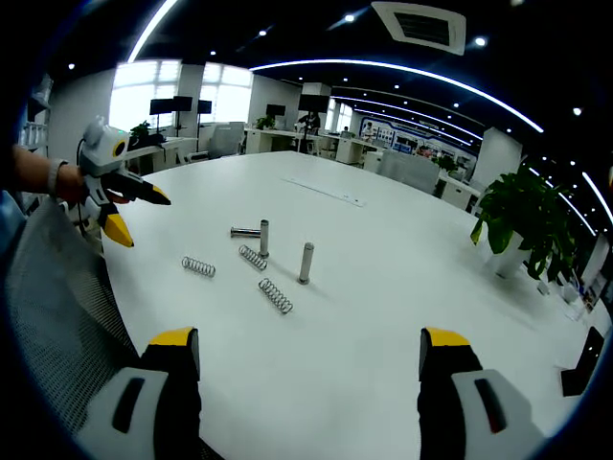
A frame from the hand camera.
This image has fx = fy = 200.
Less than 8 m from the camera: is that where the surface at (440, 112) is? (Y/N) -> Y
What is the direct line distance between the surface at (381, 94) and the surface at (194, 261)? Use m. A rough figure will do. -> approx 6.91 m
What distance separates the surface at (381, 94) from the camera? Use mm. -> The surface at (381, 94) sits about 4895 mm away.
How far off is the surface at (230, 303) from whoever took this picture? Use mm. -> Approximately 219 mm.
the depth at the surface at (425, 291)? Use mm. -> Estimated at 284 mm.
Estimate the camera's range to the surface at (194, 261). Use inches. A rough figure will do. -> 10 in.
